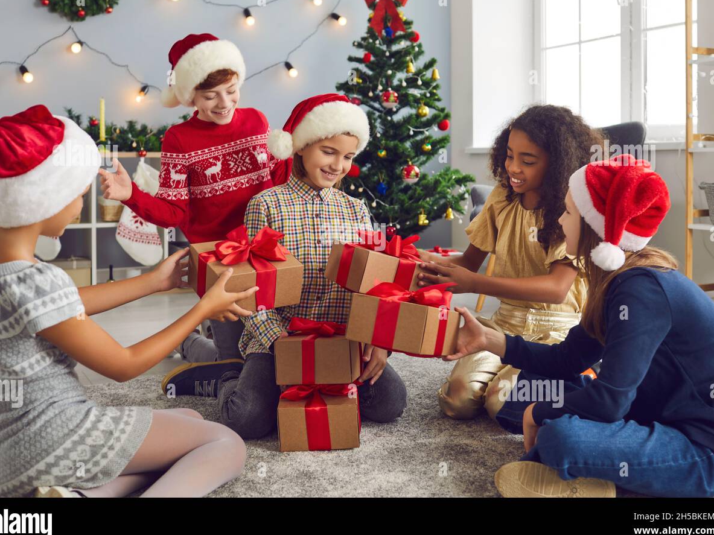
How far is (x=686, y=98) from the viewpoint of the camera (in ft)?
11.0

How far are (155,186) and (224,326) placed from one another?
6.35ft

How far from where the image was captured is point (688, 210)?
3404 millimetres

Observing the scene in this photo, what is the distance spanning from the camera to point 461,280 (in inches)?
72.7

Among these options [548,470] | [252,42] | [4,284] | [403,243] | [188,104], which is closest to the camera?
[4,284]

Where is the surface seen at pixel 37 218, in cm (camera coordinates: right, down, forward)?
(-57, -9, 127)

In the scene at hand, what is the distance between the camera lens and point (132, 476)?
57.3 inches

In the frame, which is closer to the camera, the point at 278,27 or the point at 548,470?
the point at 548,470

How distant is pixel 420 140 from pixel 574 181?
2344mm

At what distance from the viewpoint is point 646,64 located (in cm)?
404

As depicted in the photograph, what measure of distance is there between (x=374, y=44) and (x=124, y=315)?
1929mm

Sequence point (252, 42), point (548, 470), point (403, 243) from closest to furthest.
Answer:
1. point (548, 470)
2. point (403, 243)
3. point (252, 42)

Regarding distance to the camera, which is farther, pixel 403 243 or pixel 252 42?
pixel 252 42

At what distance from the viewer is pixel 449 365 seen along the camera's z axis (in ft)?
8.64

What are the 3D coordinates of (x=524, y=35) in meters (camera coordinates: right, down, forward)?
(1.19, -1.64, 5.08)

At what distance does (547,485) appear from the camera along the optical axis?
57.6 inches

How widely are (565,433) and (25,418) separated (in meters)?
1.03

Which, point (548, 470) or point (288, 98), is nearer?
point (548, 470)

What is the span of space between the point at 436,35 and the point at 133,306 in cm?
293

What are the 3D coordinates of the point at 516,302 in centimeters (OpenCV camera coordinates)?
(47, 10, 209)

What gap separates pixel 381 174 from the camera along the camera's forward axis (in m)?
3.78

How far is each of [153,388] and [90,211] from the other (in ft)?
7.26

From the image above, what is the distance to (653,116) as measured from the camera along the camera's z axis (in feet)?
13.3
